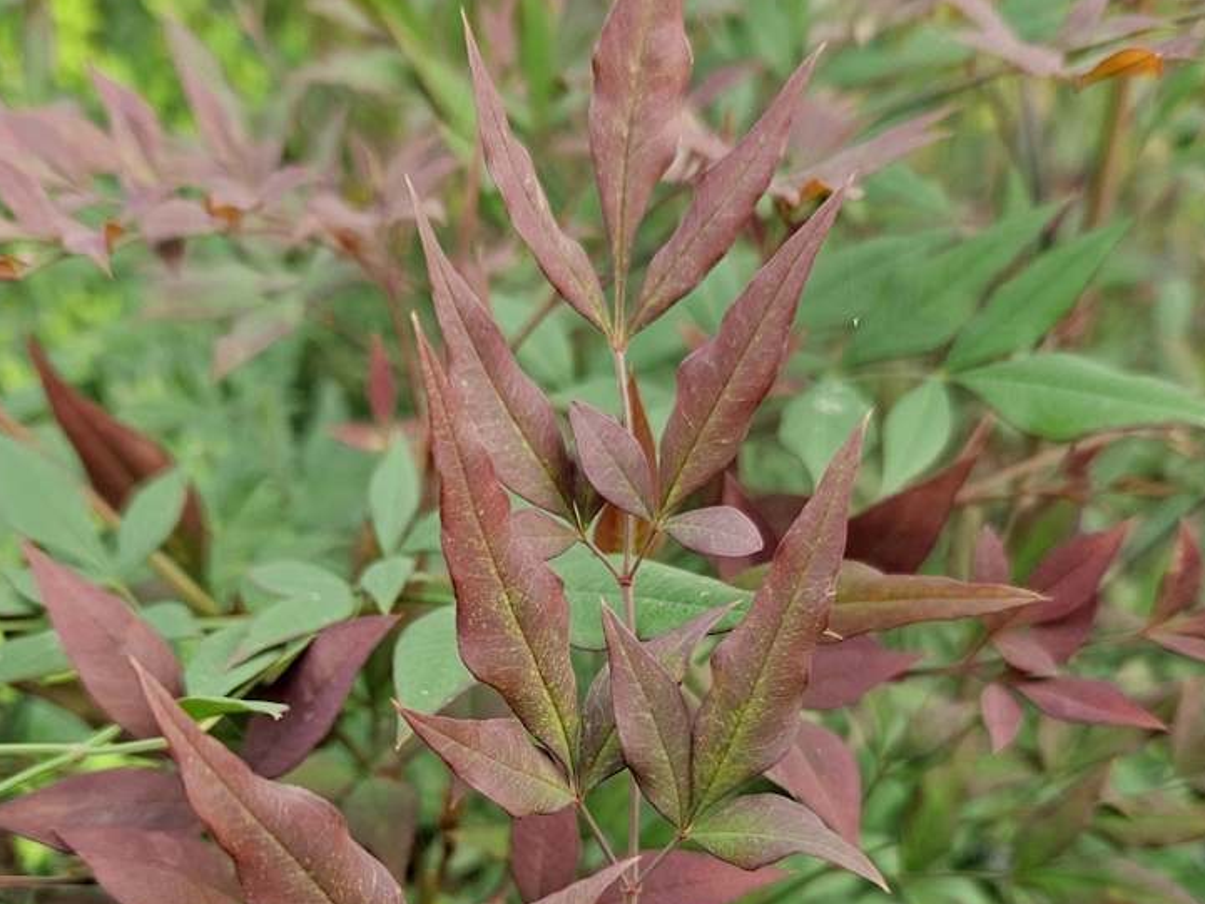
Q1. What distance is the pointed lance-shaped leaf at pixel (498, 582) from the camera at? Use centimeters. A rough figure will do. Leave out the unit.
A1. 24

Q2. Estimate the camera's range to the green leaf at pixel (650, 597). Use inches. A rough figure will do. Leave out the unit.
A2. 10

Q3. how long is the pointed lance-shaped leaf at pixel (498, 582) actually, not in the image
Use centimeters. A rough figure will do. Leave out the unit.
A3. 5

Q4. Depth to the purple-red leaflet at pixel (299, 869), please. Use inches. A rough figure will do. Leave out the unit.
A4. 9

